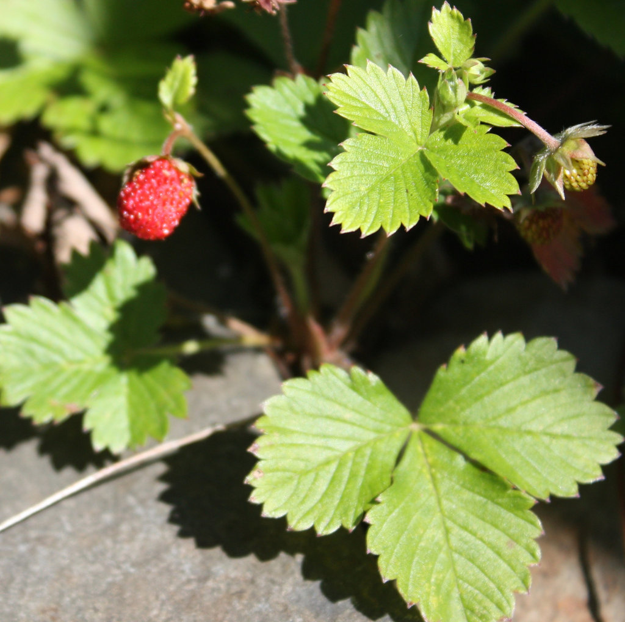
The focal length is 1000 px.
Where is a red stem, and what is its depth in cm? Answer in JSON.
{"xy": [519, 118], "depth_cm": 15.6}
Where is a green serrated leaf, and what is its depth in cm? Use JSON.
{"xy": [383, 157], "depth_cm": 16.3}
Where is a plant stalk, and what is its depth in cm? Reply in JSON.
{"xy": [248, 211], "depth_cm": 19.4}
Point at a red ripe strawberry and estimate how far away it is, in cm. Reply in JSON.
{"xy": [155, 198], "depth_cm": 17.1}
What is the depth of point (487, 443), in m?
0.17
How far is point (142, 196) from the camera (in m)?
0.17
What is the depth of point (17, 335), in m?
0.19
